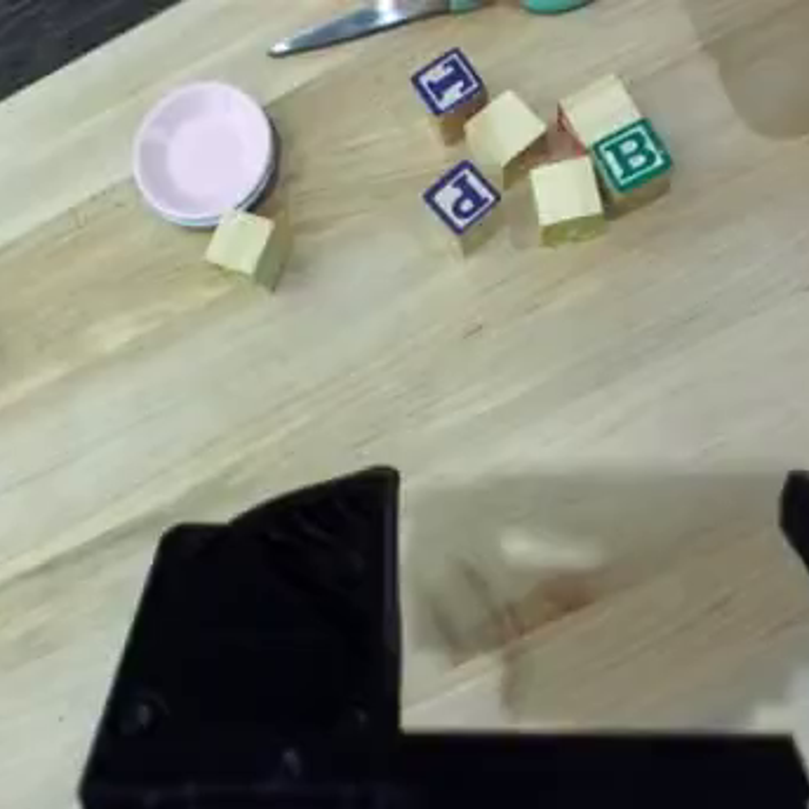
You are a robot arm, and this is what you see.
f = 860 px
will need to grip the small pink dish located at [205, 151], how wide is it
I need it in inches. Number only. 3.1
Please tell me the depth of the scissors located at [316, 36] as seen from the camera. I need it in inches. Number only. 19.0
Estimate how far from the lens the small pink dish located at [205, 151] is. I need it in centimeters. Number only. 47.9
